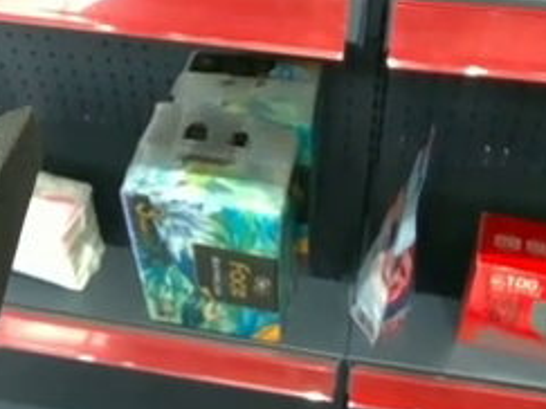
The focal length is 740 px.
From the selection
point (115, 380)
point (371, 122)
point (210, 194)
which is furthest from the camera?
point (115, 380)

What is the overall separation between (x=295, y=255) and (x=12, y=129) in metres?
0.618

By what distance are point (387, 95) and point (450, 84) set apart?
65mm

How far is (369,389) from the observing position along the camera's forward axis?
0.708 meters

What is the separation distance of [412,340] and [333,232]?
15.1cm

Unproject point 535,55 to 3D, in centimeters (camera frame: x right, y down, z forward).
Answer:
(14.9, -8.5, 41.2)

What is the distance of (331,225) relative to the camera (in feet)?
2.682

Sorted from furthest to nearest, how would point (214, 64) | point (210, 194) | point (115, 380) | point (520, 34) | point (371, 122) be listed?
point (115, 380) → point (371, 122) → point (214, 64) → point (210, 194) → point (520, 34)

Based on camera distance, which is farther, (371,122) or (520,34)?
(371,122)

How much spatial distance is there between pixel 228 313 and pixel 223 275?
5.8 centimetres

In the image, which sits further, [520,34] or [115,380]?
[115,380]

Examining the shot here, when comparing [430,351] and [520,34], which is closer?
[520,34]

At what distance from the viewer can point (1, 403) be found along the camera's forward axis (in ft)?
3.486

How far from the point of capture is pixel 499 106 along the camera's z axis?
2.497 ft

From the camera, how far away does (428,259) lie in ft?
2.602

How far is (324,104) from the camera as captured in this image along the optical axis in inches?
29.91

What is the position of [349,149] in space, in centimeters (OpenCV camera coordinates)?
(8.4, -6.0, 80.0)

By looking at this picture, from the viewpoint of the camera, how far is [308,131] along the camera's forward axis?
649mm

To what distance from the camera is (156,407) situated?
1.059 metres

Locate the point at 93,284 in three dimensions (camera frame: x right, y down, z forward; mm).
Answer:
(-181, 80, 749)

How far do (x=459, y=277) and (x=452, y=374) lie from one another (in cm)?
11.9

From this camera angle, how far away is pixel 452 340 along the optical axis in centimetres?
72.0

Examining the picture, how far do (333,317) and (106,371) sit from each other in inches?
19.26
